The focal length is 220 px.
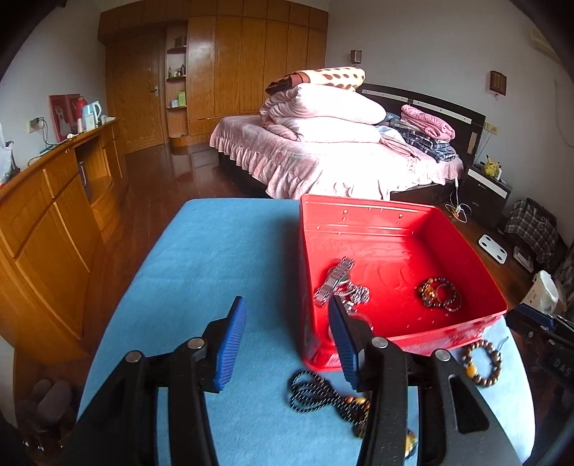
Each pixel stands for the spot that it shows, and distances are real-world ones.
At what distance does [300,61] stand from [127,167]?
3058mm

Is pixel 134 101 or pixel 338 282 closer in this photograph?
pixel 338 282

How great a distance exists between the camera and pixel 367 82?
2.351m

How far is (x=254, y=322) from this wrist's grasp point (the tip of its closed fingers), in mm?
113

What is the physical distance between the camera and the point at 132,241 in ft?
3.667

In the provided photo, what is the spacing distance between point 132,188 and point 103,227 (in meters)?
0.893

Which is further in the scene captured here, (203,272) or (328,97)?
(328,97)

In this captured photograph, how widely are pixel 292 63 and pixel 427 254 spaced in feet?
12.141

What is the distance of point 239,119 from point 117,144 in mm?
1250

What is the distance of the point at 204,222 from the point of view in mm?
364

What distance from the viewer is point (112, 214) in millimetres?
1143

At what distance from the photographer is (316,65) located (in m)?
2.789

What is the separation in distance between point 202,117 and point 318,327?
333.6 centimetres

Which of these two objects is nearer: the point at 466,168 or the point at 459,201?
the point at 466,168

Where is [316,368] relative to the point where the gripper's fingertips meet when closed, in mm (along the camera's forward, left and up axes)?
(46, -28, -79)

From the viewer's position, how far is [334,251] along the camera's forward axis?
324mm

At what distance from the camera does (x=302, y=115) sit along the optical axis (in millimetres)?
966

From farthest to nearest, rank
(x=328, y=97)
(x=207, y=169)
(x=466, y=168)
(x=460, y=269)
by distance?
(x=207, y=169) → (x=466, y=168) → (x=328, y=97) → (x=460, y=269)

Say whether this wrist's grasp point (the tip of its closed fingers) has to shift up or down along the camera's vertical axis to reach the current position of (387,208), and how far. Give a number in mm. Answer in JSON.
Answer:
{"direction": "up", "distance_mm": 93}

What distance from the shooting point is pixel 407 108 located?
1.349 metres

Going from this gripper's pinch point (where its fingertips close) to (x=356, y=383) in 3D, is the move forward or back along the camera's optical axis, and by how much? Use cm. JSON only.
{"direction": "back", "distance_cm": 6.9}

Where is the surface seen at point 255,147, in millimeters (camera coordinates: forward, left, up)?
(1264, 191, 598)

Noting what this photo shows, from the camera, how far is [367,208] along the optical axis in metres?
0.330

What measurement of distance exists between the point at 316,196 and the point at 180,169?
223.0cm

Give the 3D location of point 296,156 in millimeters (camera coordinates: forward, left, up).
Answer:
(951, -42, 402)

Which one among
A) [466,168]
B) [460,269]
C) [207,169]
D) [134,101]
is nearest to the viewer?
[460,269]

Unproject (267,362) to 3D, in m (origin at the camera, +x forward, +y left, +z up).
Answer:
(0.191, 0.019, -0.114)
